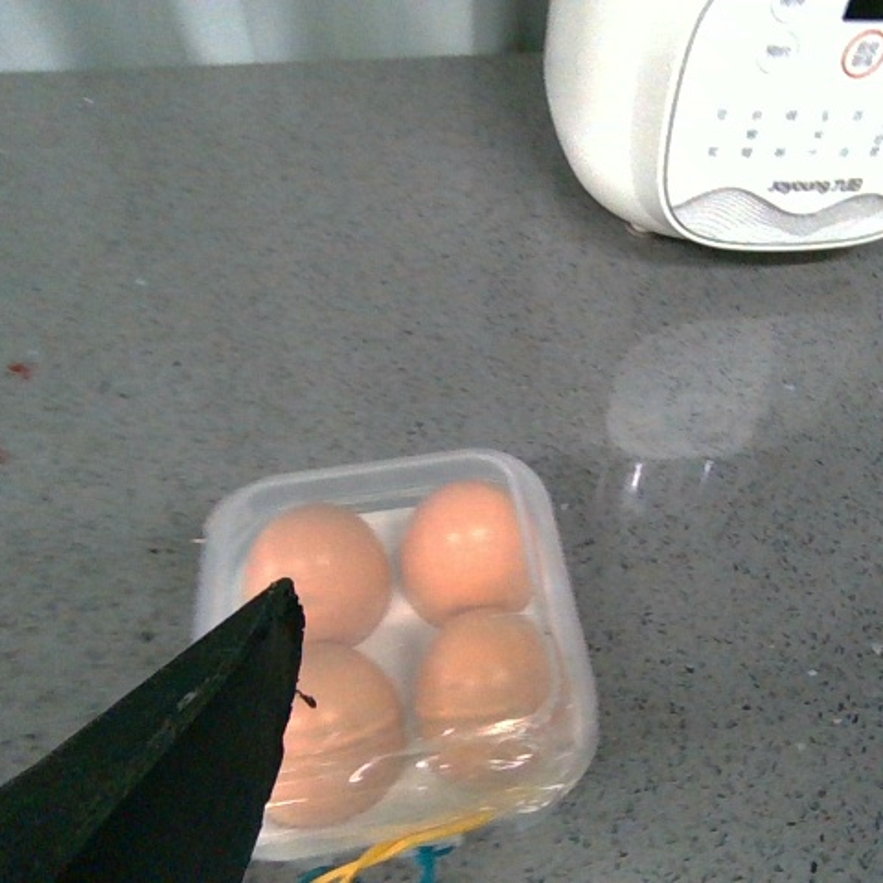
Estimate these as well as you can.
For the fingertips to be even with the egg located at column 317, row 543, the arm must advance 7.9 cm.
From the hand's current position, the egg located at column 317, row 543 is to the left.
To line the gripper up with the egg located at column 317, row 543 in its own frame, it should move 6.5 cm to the left and 4.8 cm down.
